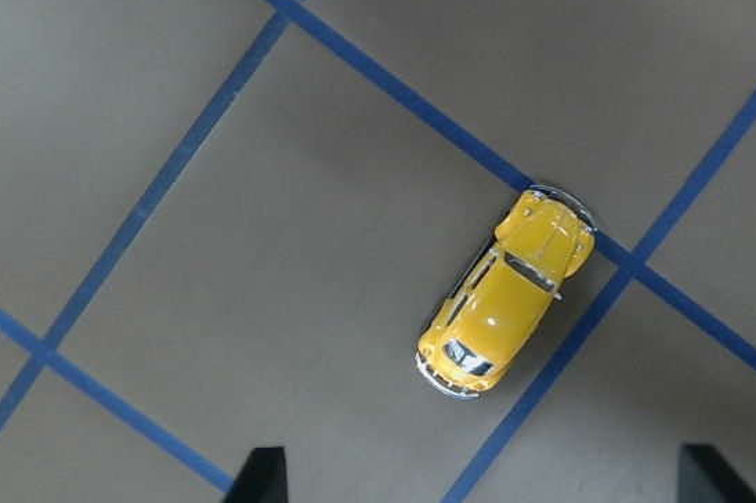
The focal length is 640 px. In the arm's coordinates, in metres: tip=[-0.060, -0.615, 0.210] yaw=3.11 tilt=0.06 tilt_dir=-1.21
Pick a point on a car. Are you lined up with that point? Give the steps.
Car: pixel (541, 243)
Where the gripper would land: (468, 326)
Offset right in the image ≈ 0.039 m
Offset up in the image ≈ 0.041 m
Image right, in the arm's axes = (cos(yaw), sin(yaw)) = (cos(3.11), sin(3.11)) = (-1.000, 0.032)
Image up, in the arm's axes = (-sin(yaw), cos(yaw)) = (-0.032, -1.000)
Move = offset right × image right + offset up × image up = 0.039 × (-1.000, 0.032) + 0.041 × (-0.032, -1.000) = (-0.040, -0.040) m
New position = tip + move = (-0.060, -0.615) + (-0.040, -0.040) = (-0.100, -0.655) m
Distance to move = √((-0.040)² + (-0.040)²) = 0.057 m
Lined up (within 0.02 m)? 0.057 ≥ 0.02, so no
